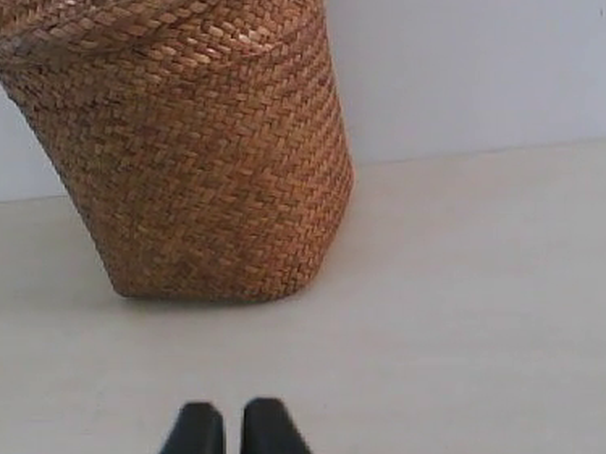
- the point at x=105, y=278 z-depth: 65cm
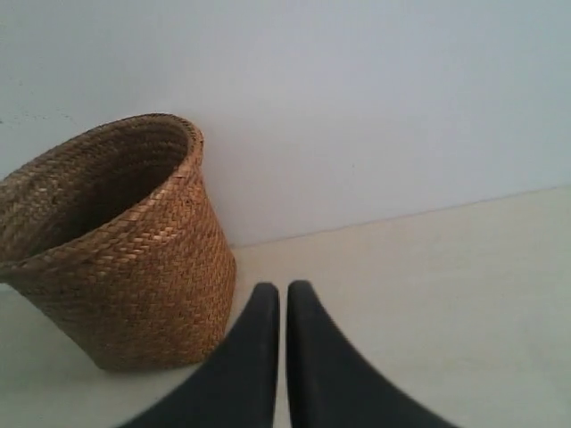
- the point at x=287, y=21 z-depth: 48cm
